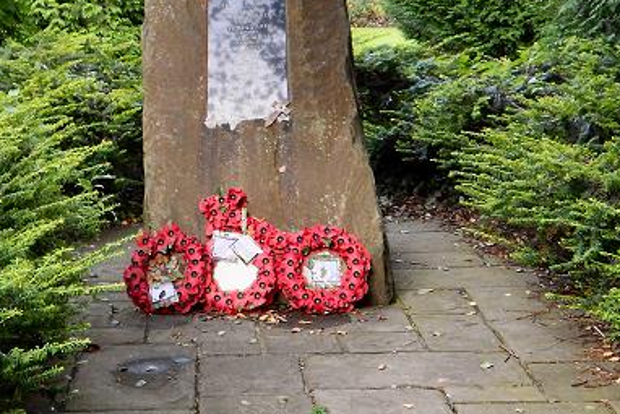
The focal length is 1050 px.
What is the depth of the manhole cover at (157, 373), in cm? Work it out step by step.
Edges: (114, 373), (188, 364)
Real size: about 27.5 cm
Size in the image = sqrt((188 - 114)^2 + (373 - 364)^2) = 75 px
Depth = focal length * real size / size in the image = 1050 * 27.5 / 75 = 385.0 cm
